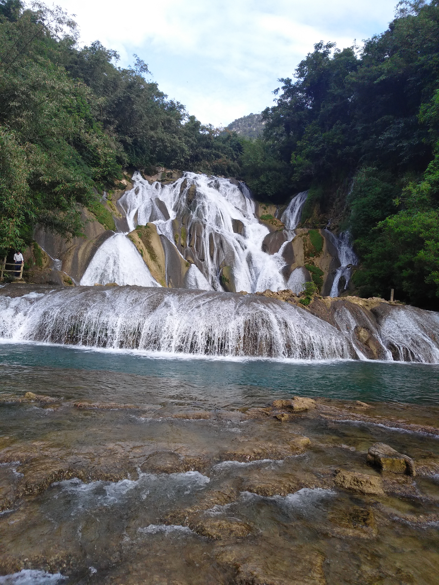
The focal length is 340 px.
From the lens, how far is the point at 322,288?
896 inches

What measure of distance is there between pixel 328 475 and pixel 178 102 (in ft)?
144

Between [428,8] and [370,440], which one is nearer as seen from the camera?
[370,440]

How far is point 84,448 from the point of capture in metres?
3.50

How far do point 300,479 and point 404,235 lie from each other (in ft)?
52.4

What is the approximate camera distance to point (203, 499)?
2734mm

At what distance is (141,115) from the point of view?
3166cm

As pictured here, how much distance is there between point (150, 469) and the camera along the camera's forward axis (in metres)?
3.19

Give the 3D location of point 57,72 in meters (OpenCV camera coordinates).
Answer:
(-8.77, -11.90, 18.48)

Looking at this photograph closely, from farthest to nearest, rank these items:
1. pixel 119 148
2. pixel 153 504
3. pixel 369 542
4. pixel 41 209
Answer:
pixel 119 148 > pixel 41 209 > pixel 153 504 > pixel 369 542

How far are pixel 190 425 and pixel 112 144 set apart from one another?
28.4 m

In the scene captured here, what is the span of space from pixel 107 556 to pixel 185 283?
19.1m

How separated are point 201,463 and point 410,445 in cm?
257

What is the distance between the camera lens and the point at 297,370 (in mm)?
9406

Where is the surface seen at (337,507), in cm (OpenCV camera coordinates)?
(93, 170, 270)

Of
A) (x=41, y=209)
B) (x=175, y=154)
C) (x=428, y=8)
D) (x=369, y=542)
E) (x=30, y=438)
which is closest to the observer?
(x=369, y=542)

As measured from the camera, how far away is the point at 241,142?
43.2 metres

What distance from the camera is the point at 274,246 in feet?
81.7

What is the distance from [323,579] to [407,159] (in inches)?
996

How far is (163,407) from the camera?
525cm

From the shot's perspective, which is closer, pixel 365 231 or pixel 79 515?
pixel 79 515

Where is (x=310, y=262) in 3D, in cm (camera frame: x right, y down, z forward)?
(631, -205, 2366)
